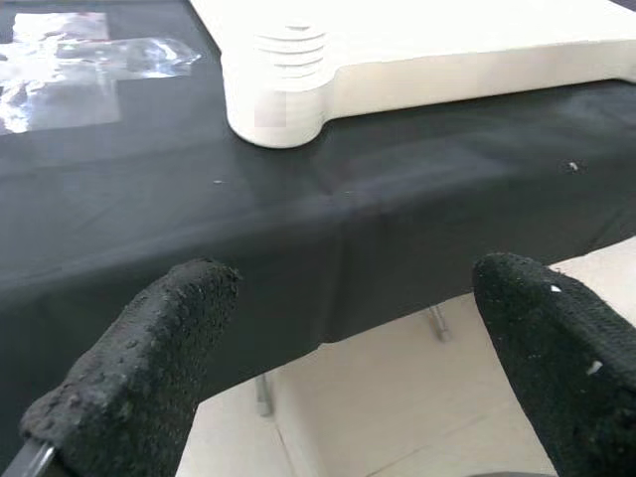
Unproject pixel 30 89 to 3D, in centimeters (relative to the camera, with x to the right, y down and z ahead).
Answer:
(-18.6, -9.6, 25.3)

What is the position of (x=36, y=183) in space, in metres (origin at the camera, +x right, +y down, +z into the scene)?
(-0.146, -0.029, 0.203)

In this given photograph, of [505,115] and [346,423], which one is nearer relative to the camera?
[505,115]

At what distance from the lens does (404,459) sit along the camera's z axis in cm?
78.8

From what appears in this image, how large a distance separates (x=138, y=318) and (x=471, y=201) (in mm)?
222

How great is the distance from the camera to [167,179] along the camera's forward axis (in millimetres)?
215

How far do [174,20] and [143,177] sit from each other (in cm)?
21.1

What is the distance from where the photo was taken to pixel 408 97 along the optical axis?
281 millimetres

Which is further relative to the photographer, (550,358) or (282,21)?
(282,21)

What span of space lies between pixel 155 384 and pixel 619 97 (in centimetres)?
43.6

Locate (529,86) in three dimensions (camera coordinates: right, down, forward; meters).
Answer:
(0.167, -0.126, 0.329)

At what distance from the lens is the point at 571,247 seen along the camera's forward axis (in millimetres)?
350

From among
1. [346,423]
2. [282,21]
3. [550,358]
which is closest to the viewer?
[550,358]

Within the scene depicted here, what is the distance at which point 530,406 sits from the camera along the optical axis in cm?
7.8

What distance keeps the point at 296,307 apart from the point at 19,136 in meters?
0.183

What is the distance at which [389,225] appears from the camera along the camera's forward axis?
231 millimetres

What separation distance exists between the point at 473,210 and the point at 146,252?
0.190 metres

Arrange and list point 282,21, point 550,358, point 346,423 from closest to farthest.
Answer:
point 550,358, point 282,21, point 346,423

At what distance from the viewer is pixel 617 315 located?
68mm

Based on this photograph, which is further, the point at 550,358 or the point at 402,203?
the point at 402,203

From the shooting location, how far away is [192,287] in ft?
0.264

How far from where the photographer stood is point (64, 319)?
0.594 ft
